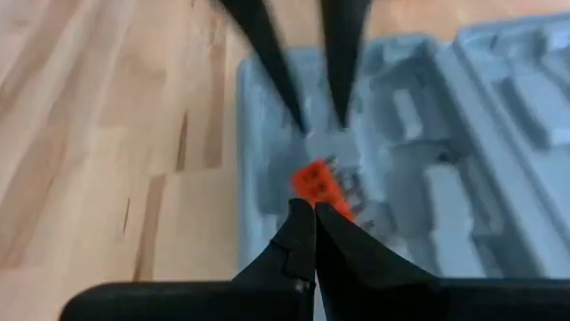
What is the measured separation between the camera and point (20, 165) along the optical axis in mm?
200

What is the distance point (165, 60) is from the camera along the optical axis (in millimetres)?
240

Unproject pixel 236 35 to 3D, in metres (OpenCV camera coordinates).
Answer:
(-0.039, -0.098, 0.248)

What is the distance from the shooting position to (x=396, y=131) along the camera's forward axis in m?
0.189

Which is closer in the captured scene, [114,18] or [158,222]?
[158,222]

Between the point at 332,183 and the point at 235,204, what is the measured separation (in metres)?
0.055

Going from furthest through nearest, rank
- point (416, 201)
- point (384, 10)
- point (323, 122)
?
point (384, 10) > point (323, 122) > point (416, 201)

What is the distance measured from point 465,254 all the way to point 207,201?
5.19 inches

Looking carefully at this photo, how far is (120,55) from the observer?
249 millimetres

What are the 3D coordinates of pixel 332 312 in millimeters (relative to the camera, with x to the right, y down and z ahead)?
(12, 38, 78)

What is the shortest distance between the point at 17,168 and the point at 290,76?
193mm

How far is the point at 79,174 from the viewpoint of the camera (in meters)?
0.192

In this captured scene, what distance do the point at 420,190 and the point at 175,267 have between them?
0.132m

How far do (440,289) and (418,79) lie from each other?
20.2 cm

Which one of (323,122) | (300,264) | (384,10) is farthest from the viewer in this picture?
(384,10)

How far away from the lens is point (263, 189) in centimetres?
17.3

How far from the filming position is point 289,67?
0.122 metres

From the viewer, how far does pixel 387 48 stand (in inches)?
8.14

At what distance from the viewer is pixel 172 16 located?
27.0 centimetres

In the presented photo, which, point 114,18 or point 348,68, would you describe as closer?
point 348,68

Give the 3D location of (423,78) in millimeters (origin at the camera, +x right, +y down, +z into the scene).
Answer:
(91, -54, 207)

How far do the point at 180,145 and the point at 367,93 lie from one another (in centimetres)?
12.5

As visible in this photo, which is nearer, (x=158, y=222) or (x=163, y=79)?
(x=158, y=222)
